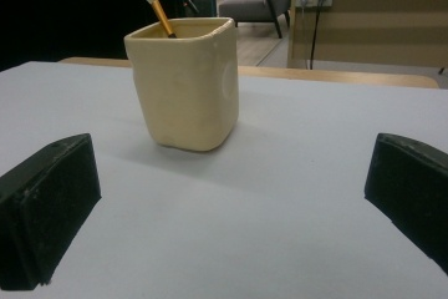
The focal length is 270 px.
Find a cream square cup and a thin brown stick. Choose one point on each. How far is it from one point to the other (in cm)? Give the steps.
Cream square cup: at (189, 81), depth ≈ 22.5 cm
Thin brown stick: at (161, 19), depth ≈ 27.0 cm
Gap across the image ≈ 8.1 cm
Depth gap = 27.0 - 22.5 = 4.5 cm
Total distance = √(gap across the image² + depth gap²) = √(8.1² + 4.5²) = 9.3 cm
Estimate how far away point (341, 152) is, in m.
0.247
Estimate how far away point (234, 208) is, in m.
0.207
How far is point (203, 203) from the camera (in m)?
0.215
